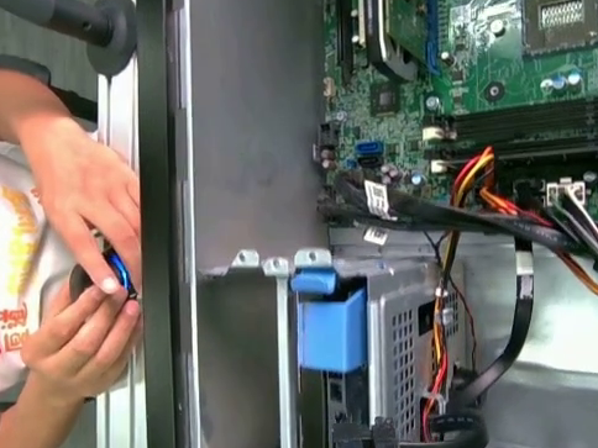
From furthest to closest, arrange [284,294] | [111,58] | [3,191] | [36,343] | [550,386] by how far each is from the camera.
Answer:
1. [3,191]
2. [111,58]
3. [36,343]
4. [550,386]
5. [284,294]

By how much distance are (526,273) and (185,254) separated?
0.540ft

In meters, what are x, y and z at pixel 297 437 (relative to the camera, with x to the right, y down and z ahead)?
(-0.001, 0.091, 0.206)

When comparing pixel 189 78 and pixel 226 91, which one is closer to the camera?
pixel 189 78

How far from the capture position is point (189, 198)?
0.718 feet

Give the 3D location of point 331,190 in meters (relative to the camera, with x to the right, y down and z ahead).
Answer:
(0.023, -0.023, 0.343)

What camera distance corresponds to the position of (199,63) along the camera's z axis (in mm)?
246

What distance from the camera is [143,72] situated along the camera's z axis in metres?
0.226

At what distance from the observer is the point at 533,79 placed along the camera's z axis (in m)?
0.278

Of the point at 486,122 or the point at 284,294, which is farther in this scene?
the point at 486,122

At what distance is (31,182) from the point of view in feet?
2.245

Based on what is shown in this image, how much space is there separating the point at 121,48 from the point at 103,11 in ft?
0.146

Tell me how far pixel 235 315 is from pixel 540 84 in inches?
8.60

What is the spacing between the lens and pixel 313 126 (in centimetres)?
34.4

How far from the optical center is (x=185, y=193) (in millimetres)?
220

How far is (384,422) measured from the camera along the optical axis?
0.144 meters

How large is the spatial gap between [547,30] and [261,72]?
0.550ft

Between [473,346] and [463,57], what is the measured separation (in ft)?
0.582

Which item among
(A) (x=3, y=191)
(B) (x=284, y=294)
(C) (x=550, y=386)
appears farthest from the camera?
(A) (x=3, y=191)

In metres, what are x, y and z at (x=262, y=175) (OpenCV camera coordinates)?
(-0.022, -0.029, 0.300)

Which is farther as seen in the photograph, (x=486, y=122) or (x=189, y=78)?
(x=486, y=122)

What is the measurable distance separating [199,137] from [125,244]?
0.226 m

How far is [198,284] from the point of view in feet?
0.720
